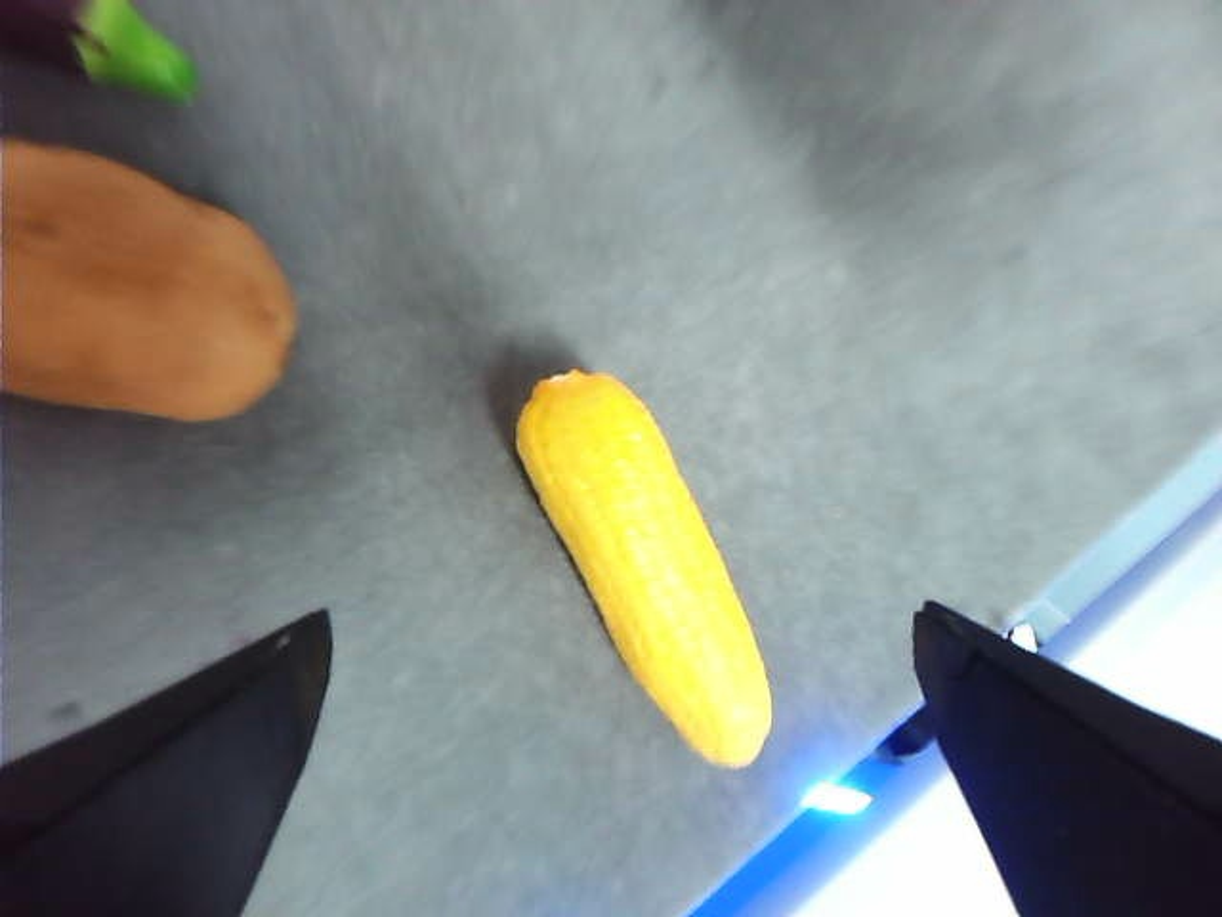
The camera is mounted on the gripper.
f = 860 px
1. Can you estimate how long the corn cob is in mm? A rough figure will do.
135
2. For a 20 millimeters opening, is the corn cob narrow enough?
no
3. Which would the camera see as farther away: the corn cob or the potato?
corn cob
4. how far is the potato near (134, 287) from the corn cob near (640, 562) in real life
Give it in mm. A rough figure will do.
147
